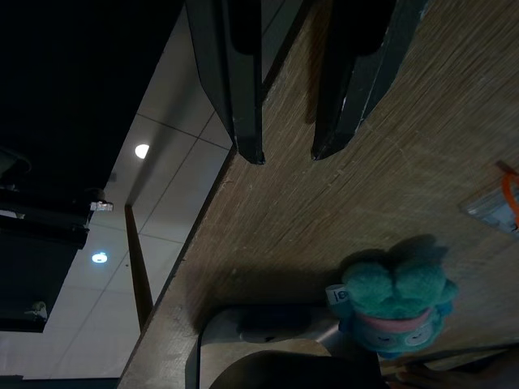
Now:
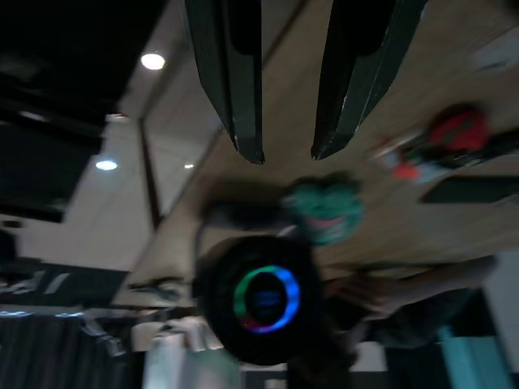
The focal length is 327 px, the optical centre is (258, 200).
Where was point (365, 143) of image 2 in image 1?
[466, 187]
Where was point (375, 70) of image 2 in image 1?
on the gripper
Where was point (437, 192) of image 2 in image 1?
out of view
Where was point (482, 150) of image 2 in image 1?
out of view
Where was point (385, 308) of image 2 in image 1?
out of view
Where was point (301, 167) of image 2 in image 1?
[357, 240]
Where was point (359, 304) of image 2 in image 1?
out of view
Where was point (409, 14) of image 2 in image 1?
on the gripper
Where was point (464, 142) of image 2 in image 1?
out of view
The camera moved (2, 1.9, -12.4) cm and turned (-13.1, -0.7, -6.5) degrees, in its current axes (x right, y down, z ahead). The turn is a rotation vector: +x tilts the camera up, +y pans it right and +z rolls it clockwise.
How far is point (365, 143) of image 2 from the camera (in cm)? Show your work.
In image 1: (466, 187)
Lens distortion: small
With the camera's turn undone = (466, 187) rotated by (13.1, 0.7, 6.5) degrees = (482, 135)
Shift in x = 482 − 365 = 117 px
Pixels from centre = 482 − 258 = 224 px
Depth = (focal length × move right − pixels from centre × move ahead) / shift = (327 × 2 − 224 × (-12.4)) / 117 = (654 − (-2777.6)) / 117 = 3431.6 / 117 = 29.3 cm
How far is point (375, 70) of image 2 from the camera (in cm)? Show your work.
In image 1: it moves with the camera, so can't triangulate
Estimated depth ≈ 6.8 cm
